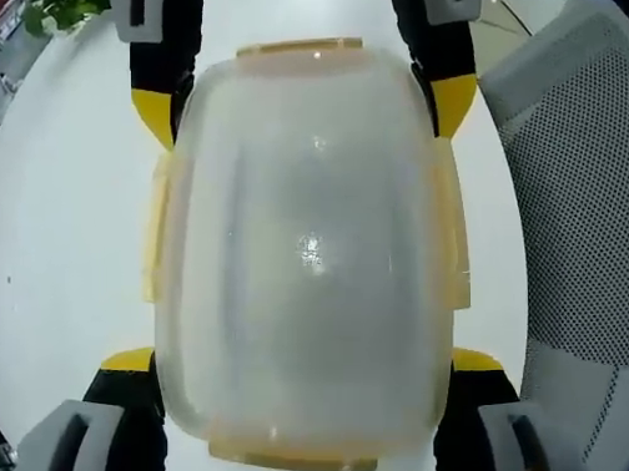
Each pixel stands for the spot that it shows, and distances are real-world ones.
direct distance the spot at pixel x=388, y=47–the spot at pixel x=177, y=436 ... 36 cm
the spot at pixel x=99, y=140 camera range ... 19 cm
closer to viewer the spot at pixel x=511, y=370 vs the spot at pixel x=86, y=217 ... The spot at pixel x=511, y=370
